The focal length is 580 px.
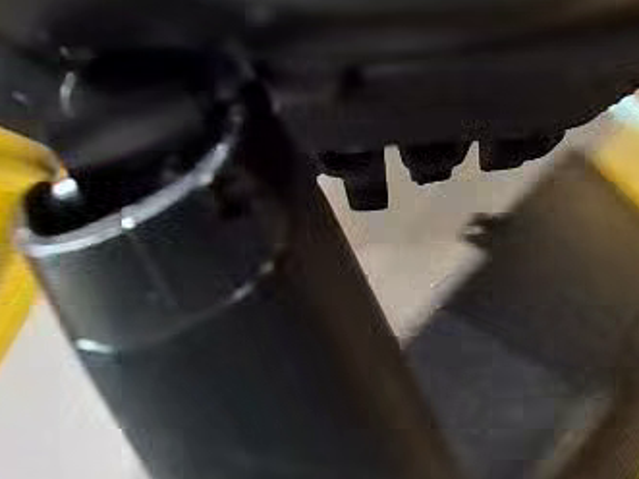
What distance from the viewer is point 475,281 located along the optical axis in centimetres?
10.7

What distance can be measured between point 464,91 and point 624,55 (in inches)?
0.65

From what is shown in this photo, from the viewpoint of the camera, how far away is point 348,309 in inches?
2.67

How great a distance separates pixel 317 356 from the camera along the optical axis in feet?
0.212

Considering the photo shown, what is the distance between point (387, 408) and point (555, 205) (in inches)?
2.67

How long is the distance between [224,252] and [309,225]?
0.41 inches

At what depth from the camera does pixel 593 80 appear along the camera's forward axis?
64 mm

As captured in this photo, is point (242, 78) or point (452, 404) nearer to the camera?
point (242, 78)

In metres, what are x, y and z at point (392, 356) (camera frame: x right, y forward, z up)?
(0.009, 0.073, -0.015)

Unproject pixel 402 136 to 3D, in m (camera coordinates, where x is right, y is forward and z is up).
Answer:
(0.011, 0.077, 0.014)

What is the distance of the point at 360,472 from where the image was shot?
69mm

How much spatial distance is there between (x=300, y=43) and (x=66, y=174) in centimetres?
3.0

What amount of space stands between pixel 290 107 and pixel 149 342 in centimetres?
3.1

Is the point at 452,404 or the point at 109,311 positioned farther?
the point at 452,404

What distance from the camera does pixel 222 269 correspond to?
6.0cm

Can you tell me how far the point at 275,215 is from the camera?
6.1cm

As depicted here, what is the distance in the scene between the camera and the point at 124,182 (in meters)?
0.064

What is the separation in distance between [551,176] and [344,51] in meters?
0.074

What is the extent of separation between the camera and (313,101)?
0.068 meters

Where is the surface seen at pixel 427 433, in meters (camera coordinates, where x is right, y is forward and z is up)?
(0.015, 0.075, -0.026)
